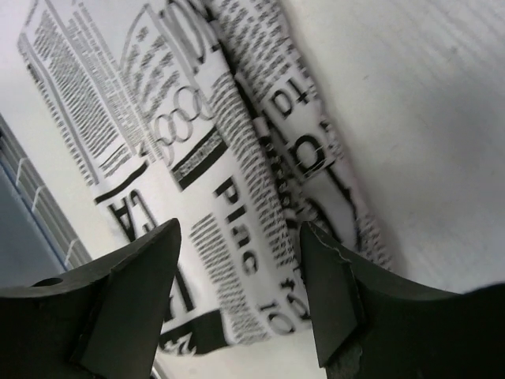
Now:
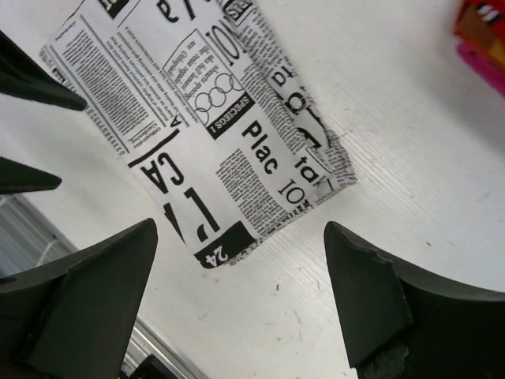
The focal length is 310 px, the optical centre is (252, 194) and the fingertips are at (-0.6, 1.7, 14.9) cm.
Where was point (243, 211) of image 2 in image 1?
[221, 302]
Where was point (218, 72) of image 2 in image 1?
[178, 83]
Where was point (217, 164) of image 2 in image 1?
[189, 225]
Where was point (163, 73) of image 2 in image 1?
[122, 76]
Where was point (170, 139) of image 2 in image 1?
[139, 173]
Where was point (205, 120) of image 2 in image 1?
[169, 158]
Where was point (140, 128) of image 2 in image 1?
[111, 151]
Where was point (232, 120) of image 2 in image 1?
[201, 166]
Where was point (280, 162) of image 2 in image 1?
[262, 263]
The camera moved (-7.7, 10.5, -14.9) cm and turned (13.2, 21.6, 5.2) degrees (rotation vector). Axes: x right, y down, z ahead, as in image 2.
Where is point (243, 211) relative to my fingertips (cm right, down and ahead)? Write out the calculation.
In image 1: (221, 302)
Lens distortion: small
Without the rotation = (221, 302) rotated by (-13.2, -21.6, -5.2) degrees = (96, 421)
Shift in y = 421 - 211 = 210 px
Pixels from centre = 421 - 194 = 227 px
Depth = (focal length × move down - pixels from centre × move ahead) / shift = (310 × 10.5 - 227 × (-14.9)) / 210 = (3255 - (-3382.3)) / 210 = 6637.3 / 210 = 31.6 cm
Right of the camera = (x - centre x) × depth / focal length = (243 - 252) × 31.6 / 310 = -0.9 cm
Down from the camera = (y - centre y) × depth / focal length = (211 - 194) × 31.6 / 310 = 1.7 cm
Offset = (right, down, depth) - fingertips = (-0.9, 1.7, 31.6) - (-0.6, 1.7, 14.9) = (-0.3, 0.0, 16.7) cm
Would closing now pinch that exact spot? no
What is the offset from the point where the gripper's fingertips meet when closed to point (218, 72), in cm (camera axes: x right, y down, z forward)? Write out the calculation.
In image 1: (178, 83)
Lens distortion: small
Without the rotation = (178, 83) rotated by (-13.2, -21.6, -5.2) degrees = (35, 160)
Shift in x = 35 - 218 = -183 px
Pixels from centre = 35 - 252 = -217 px
Depth = (focal length × move right - pixels from centre × move ahead) / shift = (310 × (-7.7) - (-217) × (-14.9)) / (-183) = (-2387 - 3233.3) / (-183) = -5620.3 / (-183) = 30.7 cm
Right of the camera = (x - centre x) × depth / focal length = (218 - 252) × 30.7 / 310 = -3.4 cm
Down from the camera = (y - centre y) × depth / focal length = (72 - 194) × 30.7 / 310 = -12.1 cm
Offset = (right, down, depth) - fingertips = (-3.4, -12.1, 30.7) - (-0.6, 1.7, 14.9) = (-2.8, -13.8, 15.8) cm
Would closing now pinch that exact spot? no
